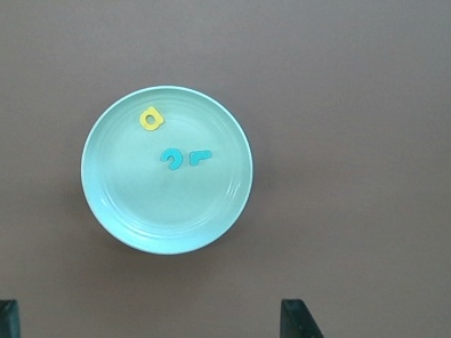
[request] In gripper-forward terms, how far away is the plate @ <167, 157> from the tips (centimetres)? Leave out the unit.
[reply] 36.4
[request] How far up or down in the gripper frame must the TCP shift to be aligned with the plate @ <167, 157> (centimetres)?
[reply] up: 1.3
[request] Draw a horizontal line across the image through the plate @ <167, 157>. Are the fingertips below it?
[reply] yes
